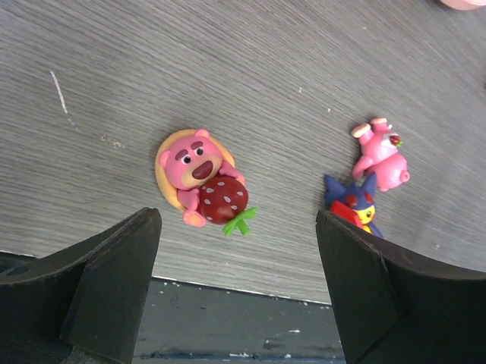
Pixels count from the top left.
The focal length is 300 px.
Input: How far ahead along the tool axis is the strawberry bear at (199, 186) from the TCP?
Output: 3.4 centimeters
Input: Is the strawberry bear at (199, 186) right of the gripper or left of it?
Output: left
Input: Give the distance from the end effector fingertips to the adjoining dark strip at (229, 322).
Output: 14.6 centimeters
